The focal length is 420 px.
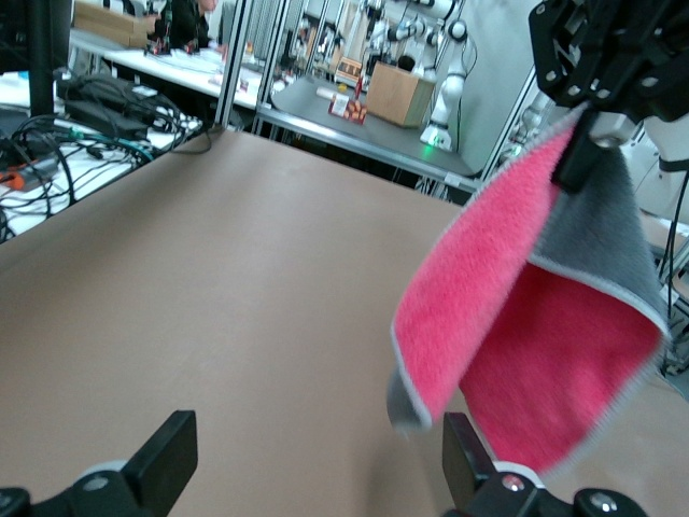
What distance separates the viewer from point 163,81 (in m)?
1.905

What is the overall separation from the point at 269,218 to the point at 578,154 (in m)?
0.739

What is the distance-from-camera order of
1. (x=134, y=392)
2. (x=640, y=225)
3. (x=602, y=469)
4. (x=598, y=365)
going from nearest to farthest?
(x=640, y=225) < (x=598, y=365) < (x=134, y=392) < (x=602, y=469)

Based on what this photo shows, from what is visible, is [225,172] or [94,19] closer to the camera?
[225,172]

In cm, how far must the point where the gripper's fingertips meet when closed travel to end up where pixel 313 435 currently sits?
32.2

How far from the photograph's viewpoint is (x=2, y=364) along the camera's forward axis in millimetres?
409

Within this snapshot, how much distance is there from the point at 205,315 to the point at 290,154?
0.936 meters

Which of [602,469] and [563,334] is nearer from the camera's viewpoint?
[563,334]

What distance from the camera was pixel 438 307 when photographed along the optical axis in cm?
24.6

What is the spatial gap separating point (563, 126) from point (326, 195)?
0.957 metres

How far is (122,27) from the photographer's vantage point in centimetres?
210.1

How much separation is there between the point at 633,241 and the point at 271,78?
6.222 feet

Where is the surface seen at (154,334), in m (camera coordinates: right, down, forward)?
(-0.237, 0.087, 0.508)

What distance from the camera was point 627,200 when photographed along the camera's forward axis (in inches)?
9.51

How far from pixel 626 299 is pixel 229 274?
563 mm

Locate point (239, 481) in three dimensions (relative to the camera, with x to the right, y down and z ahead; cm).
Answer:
(-10.1, 20.4, 38.6)

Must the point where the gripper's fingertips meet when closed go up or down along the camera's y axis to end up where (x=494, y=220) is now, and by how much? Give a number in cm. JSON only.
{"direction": "up", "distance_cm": 8.7}

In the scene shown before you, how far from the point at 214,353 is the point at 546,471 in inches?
14.98

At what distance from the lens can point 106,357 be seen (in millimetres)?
457

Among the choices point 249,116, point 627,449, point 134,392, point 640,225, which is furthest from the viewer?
point 249,116

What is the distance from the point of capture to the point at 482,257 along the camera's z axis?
243 mm

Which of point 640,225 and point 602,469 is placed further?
point 602,469

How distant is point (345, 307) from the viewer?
2.306ft

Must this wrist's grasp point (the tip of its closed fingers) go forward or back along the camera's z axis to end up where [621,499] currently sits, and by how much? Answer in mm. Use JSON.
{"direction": "back", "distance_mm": 70}

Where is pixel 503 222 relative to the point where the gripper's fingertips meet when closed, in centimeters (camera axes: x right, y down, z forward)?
(10.1, -8.6, 7.8)

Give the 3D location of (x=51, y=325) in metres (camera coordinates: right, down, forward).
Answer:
(-0.336, 0.071, 0.468)

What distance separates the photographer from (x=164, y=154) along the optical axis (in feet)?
3.382
